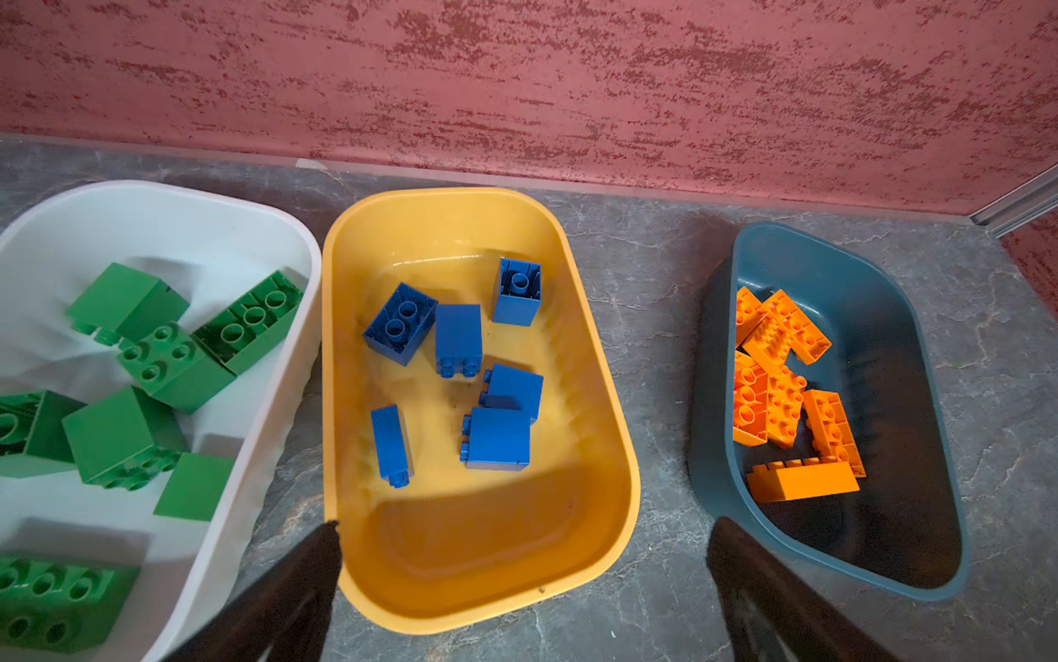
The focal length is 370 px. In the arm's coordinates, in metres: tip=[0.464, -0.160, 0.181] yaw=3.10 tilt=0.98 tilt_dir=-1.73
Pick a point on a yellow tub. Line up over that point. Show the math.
Yellow tub: pixel (468, 545)
Going straight down, the gripper lands at: (476, 546)
Gap right in the picture ≈ -0.005 m
Gap up in the picture ≈ 0.000 m
Picture right, in the arm's axes = (cos(yaw), sin(yaw)) = (cos(3.10), sin(3.10)) = (-0.999, 0.042)
Picture up, in the arm's axes = (-sin(yaw), cos(yaw)) = (-0.042, -0.999)
Move = gap right · picture right + gap up · picture up = -0.005 · (-0.999, 0.042) + 0.000 · (-0.042, -0.999) = (0.005, 0.000) m
New position = tip + move = (0.464, -0.160) + (0.005, 0.000) = (0.469, -0.160) m
Distance to move = √(0.005² + 0.000²) = 0.005 m
Lined up already (within 0.02 m)? 0.005 < 0.02, so yes
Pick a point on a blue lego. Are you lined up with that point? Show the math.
Blue lego: pixel (398, 329)
Going straight down, the gripper lands at: (476, 546)
Gap right in the picture ≈ -0.065 m
Gap up in the picture ≈ 0.131 m
Picture right, in the arm's axes = (cos(yaw), sin(yaw)) = (cos(3.10), sin(3.10)) = (-0.999, 0.042)
Picture up, in the arm's axes = (-sin(yaw), cos(yaw)) = (-0.042, -0.999)
Move = gap right · picture right + gap up · picture up = -0.065 · (-0.999, 0.042) + 0.131 · (-0.042, -0.999) = (0.059, -0.134) m
New position = tip + move = (0.464, -0.160) + (0.059, -0.134) = (0.523, -0.294) m
Distance to move = √(0.059² + (-0.134)²) = 0.146 m
Lined up (within 0.02 m)? 0.146 ≥ 0.02, so no
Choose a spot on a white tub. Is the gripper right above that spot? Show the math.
White tub: pixel (211, 242)
Going straight down, the gripper lands at: (476, 546)
Gap right in the picture ≈ -0.198 m
Gap up in the picture ≈ 0.178 m
Picture right, in the arm's axes = (cos(yaw), sin(yaw)) = (cos(3.10), sin(3.10)) = (-0.999, 0.042)
Picture up, in the arm's axes = (-sin(yaw), cos(yaw)) = (-0.042, -0.999)
Move = gap right · picture right + gap up · picture up = -0.198 · (-0.999, 0.042) + 0.178 · (-0.042, -0.999) = (0.190, -0.186) m
New position = tip + move = (0.464, -0.160) + (0.190, -0.186) = (0.654, -0.346) m
Distance to move = √(0.190² + (-0.186)²) = 0.266 m
Lined up (within 0.02 m)? 0.266 ≥ 0.02, so no
